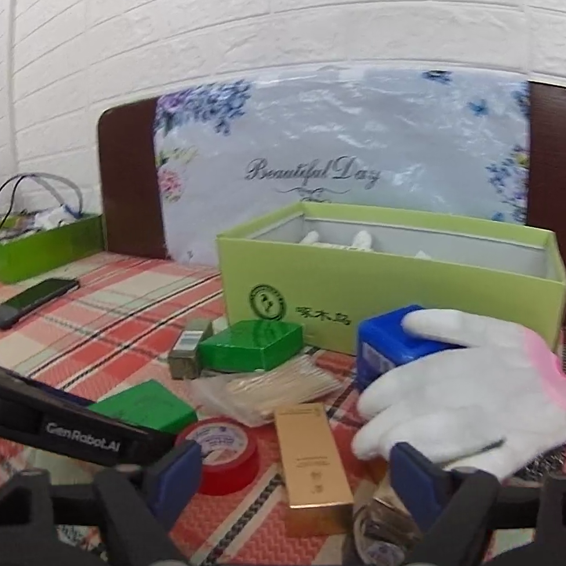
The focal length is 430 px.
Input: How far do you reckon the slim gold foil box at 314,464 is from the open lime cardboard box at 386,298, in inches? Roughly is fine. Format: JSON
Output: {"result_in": 6}
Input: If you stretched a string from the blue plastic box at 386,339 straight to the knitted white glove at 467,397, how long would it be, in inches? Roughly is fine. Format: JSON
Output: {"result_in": 3}
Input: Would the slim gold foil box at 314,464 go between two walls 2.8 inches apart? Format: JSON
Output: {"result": true}
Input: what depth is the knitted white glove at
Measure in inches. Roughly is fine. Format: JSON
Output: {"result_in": 8}
